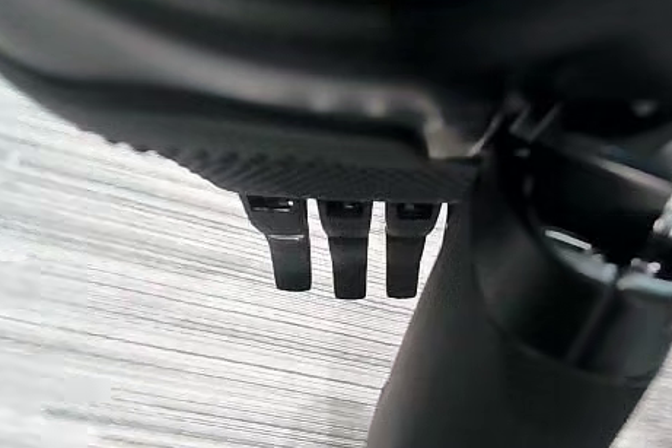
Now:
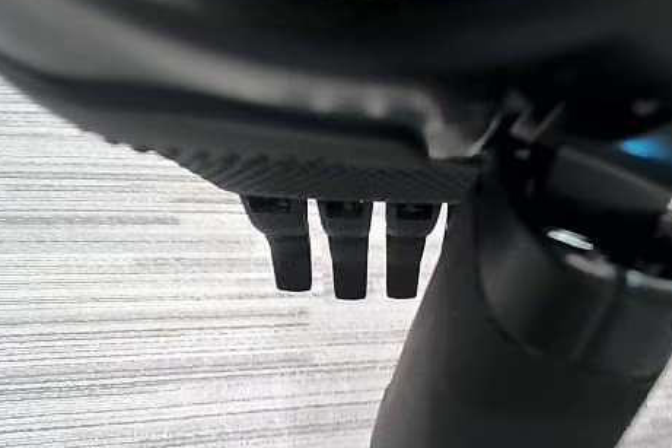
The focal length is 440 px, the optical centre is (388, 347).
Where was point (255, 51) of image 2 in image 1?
on the gripper
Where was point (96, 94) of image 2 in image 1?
on the gripper
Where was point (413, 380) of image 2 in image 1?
on the gripper
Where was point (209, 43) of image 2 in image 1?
on the gripper
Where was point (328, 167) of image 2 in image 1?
on the gripper
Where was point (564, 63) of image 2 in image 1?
on the gripper
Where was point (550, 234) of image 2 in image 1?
on the gripper
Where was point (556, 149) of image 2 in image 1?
on the gripper
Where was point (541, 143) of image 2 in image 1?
on the gripper
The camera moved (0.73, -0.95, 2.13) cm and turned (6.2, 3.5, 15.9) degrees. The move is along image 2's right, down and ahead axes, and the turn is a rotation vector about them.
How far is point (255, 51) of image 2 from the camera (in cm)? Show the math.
Same point in image 1: it moves with the camera, so can't triangulate
Depth ≈ 4.1 cm
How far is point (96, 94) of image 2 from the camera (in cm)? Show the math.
Same point in image 1: it moves with the camera, so can't triangulate
Depth ≈ 4.6 cm
